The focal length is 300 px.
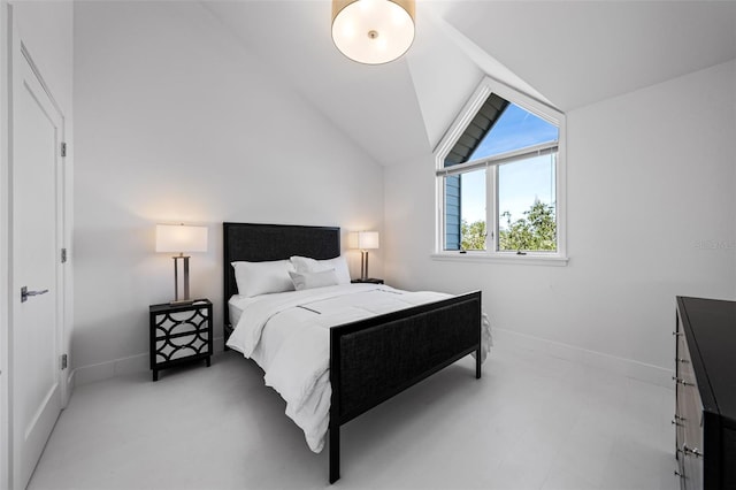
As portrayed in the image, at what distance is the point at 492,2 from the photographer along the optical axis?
2258 millimetres

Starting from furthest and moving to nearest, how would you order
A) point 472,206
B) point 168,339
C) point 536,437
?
point 472,206
point 168,339
point 536,437

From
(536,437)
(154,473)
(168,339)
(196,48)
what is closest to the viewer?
(154,473)

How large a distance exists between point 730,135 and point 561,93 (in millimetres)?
1176

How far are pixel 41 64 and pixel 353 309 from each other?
231 cm

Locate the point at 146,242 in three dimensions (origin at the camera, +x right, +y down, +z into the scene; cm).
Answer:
(-203, -3, 274)

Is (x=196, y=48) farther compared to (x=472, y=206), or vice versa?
(x=472, y=206)

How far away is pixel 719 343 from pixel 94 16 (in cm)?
437

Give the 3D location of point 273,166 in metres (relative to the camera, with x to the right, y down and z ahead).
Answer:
(-1.13, -0.94, 3.57)

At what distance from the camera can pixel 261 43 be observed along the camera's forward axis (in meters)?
3.31

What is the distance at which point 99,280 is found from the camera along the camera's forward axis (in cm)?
254

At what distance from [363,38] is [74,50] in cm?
236

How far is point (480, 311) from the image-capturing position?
2617 millimetres

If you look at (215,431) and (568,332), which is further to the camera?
(568,332)

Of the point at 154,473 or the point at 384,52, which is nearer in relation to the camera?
the point at 154,473

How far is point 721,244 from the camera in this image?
7.09 feet

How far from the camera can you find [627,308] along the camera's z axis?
256cm

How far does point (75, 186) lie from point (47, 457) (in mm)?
1913

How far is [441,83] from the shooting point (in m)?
3.37

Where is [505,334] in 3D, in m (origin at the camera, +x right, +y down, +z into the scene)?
(1.54, 1.00, 3.35)

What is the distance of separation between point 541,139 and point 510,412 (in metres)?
2.69

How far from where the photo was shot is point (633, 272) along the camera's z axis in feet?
8.29

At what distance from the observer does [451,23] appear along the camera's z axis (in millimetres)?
2566
